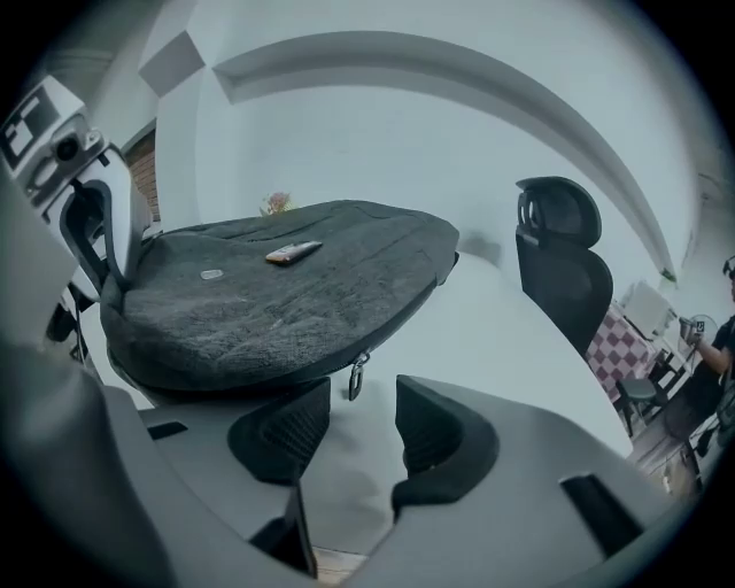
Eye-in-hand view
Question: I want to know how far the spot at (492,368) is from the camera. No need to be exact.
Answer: Somewhere near 14 cm.

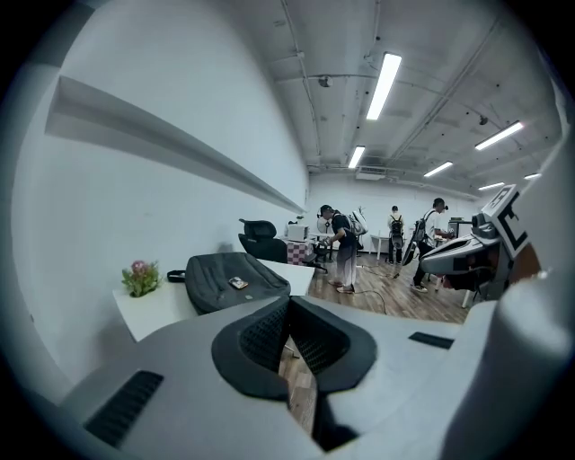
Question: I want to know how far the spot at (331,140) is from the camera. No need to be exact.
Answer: Somewhere near 319 cm.

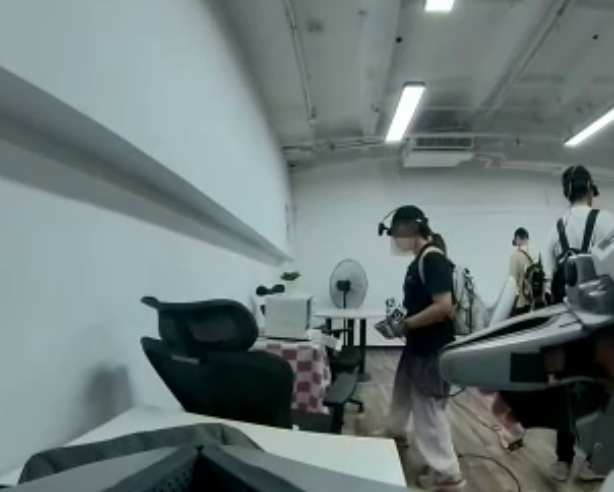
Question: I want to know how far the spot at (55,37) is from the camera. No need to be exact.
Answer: Somewhere near 48 cm.

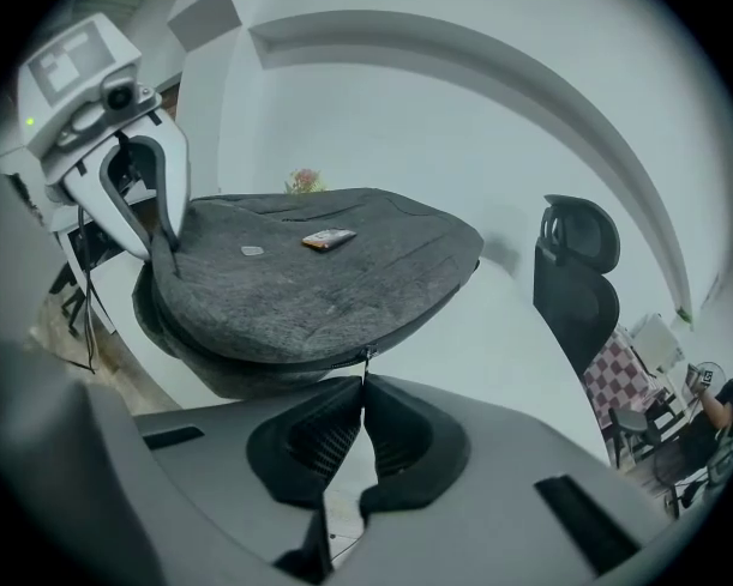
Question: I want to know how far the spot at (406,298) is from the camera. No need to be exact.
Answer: Somewhere near 14 cm.

